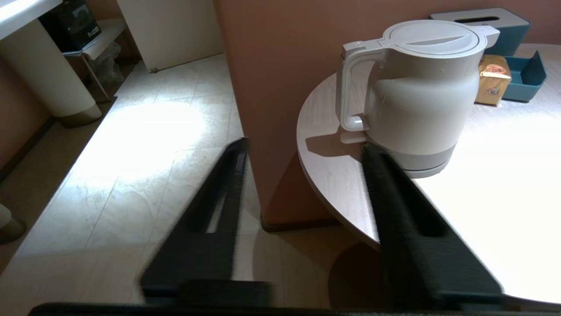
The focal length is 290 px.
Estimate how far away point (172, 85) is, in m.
2.136
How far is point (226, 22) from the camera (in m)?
0.642
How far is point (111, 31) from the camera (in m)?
2.070
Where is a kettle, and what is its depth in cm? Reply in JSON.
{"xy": [417, 96], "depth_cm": 34.3}
